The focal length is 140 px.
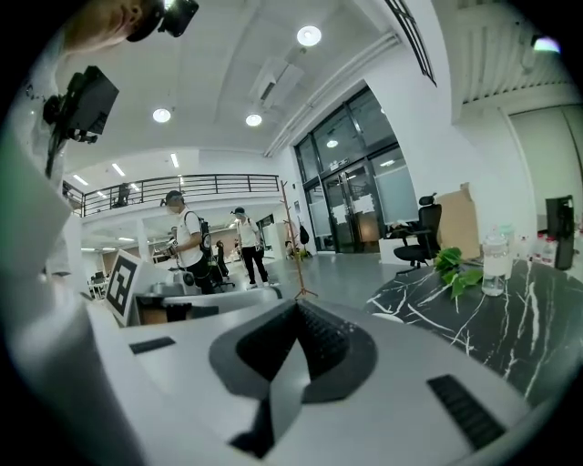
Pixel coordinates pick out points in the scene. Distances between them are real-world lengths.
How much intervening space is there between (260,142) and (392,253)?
5.76m

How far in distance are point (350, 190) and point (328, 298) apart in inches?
116.76

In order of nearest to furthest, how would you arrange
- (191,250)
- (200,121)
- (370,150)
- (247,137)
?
1. (191,250)
2. (370,150)
3. (200,121)
4. (247,137)

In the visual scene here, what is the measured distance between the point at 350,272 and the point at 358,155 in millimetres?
2911

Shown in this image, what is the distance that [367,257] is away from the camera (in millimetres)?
3170

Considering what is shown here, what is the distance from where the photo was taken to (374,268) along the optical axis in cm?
241.5

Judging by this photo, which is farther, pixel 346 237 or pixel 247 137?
pixel 247 137

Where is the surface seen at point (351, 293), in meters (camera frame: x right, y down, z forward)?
(0.809, 0.889, 1.780)

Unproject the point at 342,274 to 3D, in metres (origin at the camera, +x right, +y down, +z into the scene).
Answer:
(0.948, 0.845, 2.535)

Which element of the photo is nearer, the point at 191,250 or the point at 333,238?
the point at 191,250

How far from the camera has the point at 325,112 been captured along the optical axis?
10.992 ft

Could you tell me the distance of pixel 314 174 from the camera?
4.47 meters

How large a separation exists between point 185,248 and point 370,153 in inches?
158.77

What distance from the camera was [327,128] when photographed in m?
3.77

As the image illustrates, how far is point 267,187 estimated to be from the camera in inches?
196.36

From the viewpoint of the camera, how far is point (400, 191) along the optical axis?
2574mm

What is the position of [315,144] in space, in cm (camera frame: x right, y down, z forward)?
(73.1, -297.6, 423.1)

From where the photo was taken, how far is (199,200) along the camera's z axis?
3743mm

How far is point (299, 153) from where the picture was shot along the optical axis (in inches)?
187.88

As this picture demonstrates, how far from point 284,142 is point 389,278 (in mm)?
5267

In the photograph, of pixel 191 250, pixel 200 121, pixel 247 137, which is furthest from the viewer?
pixel 247 137

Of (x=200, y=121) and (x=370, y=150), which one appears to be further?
(x=200, y=121)

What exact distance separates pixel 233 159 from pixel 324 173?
331.5 cm
